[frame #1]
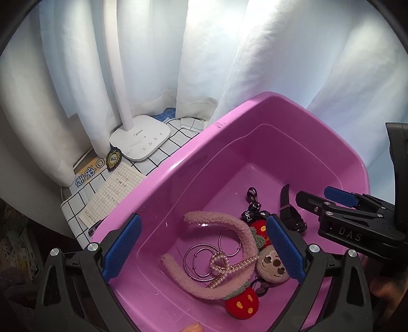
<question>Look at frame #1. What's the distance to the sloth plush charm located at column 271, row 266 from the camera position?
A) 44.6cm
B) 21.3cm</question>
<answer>B)</answer>
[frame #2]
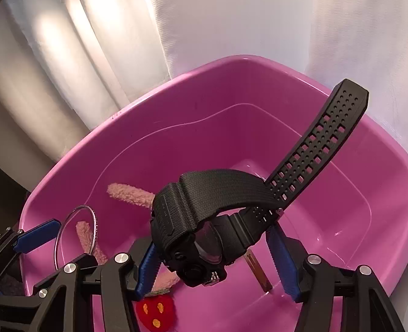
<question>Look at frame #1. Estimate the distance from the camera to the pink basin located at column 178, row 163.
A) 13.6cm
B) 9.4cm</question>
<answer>A)</answer>
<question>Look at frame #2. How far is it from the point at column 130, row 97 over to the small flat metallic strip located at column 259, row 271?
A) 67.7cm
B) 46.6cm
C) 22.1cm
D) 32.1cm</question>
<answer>B)</answer>
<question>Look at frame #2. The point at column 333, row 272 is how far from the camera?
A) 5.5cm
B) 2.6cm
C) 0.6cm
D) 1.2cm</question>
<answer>A)</answer>
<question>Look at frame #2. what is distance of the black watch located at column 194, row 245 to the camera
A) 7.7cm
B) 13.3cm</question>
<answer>A)</answer>
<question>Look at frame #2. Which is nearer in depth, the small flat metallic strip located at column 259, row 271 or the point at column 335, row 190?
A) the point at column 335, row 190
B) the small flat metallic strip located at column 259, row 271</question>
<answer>A)</answer>
